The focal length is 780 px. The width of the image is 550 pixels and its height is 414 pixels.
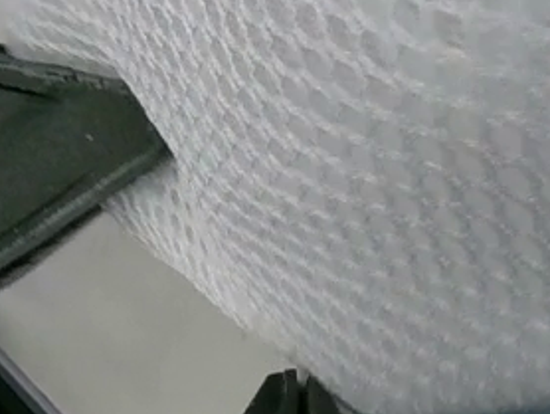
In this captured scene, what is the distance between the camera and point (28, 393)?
0.422 metres

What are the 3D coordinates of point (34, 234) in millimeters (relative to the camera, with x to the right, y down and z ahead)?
(-43, 5, 142)

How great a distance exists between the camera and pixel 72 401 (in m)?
0.398

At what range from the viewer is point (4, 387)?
42.9cm

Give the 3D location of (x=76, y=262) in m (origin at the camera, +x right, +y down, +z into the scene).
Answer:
(-0.096, 0.027, 0.381)

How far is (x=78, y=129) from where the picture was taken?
5.42 inches

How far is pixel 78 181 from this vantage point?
13.9 centimetres

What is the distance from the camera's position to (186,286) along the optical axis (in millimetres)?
325

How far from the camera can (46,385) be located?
16.32 inches

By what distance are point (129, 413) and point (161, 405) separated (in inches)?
1.01

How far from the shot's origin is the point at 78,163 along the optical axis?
0.139 m

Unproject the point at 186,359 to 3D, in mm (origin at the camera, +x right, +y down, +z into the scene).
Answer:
(-37, 65, 329)

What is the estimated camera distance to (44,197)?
0.142 metres
